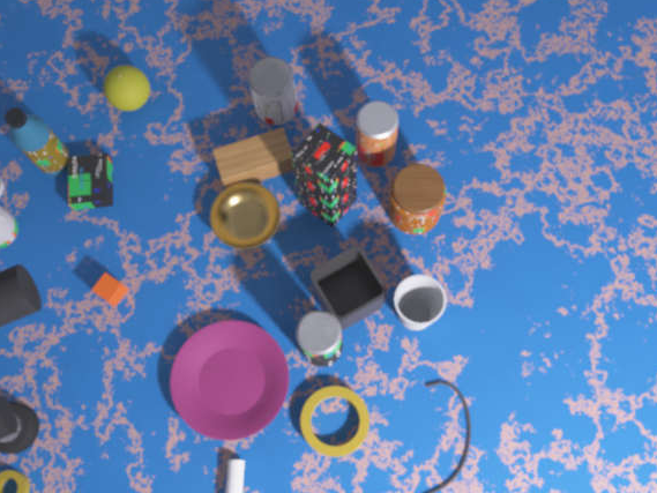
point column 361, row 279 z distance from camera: 1.26 metres
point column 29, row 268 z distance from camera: 1.29 metres
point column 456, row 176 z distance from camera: 1.32 metres
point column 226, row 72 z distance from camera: 1.39 metres
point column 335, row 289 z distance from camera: 1.26 metres
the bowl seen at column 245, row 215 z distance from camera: 1.30 metres
